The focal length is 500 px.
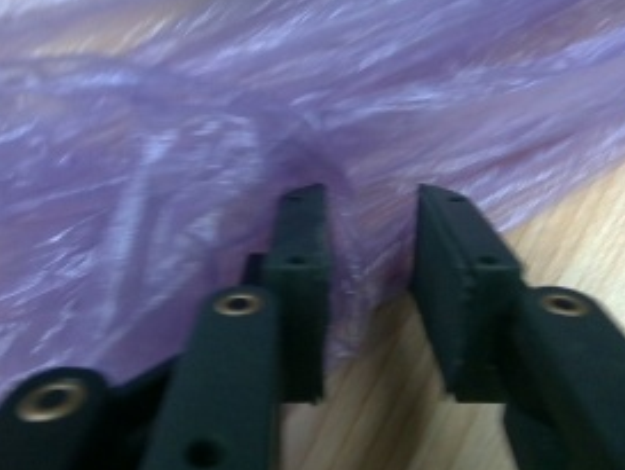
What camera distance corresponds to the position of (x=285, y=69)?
14.0 cm

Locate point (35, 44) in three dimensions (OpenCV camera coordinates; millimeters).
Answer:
(-92, -64, 167)

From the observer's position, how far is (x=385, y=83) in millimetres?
128

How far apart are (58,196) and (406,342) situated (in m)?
0.094

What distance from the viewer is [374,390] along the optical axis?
0.104 meters

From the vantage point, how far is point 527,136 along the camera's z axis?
113mm

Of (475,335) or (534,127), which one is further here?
(534,127)

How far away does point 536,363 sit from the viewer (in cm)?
6.3

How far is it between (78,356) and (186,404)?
0.188 ft

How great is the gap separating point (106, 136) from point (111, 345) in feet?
0.208

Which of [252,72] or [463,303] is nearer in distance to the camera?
[463,303]

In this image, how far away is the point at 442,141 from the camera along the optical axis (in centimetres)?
11.5

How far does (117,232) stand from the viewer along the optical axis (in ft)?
0.390

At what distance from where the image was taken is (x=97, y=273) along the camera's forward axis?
0.372ft

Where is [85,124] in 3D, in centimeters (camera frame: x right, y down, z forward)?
(-6.5, -3.1, 14.3)

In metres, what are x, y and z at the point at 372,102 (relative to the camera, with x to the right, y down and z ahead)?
(0.015, -0.034, 0.126)

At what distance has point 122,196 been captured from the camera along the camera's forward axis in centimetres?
12.5

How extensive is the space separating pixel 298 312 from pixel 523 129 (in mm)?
73

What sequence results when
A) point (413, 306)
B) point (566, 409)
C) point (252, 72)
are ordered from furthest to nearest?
point (252, 72), point (413, 306), point (566, 409)

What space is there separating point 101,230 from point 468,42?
10.4 cm

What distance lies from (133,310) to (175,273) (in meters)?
0.011

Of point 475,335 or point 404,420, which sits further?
point 404,420

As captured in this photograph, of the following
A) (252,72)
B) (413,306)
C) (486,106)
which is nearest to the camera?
(413,306)
